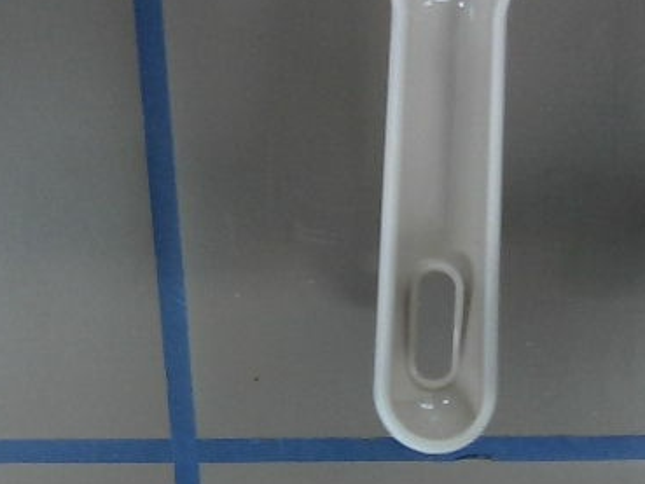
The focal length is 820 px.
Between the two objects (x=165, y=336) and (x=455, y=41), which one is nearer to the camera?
(x=455, y=41)

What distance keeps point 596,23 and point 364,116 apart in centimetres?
8.6

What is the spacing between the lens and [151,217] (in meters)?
0.303

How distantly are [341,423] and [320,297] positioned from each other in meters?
0.049

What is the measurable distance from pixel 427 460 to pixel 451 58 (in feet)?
0.485

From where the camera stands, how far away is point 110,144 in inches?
11.83

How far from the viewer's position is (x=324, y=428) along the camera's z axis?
307 mm

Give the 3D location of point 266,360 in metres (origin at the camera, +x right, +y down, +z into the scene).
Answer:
(-0.021, 0.044, 0.306)

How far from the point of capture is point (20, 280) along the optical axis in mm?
310

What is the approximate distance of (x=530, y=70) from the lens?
0.284 meters

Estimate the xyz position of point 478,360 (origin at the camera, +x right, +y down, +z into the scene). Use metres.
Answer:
(0.042, 0.032, 0.215)

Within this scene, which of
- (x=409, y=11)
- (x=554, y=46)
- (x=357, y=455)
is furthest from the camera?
(x=357, y=455)

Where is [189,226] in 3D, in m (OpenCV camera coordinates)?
(-0.048, -0.005, 0.302)

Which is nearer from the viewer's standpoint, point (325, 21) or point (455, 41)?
point (455, 41)

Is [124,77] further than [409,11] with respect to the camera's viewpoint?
Yes

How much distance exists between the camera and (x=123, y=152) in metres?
0.301

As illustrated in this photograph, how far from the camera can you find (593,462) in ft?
0.983

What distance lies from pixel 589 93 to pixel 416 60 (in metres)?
0.068

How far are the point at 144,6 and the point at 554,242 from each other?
165 mm

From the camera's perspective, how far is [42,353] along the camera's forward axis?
313mm

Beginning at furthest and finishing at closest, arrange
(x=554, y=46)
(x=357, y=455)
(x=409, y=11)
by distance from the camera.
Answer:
(x=357, y=455), (x=554, y=46), (x=409, y=11)

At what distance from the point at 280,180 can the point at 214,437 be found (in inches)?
3.98

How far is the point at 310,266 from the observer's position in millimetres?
300
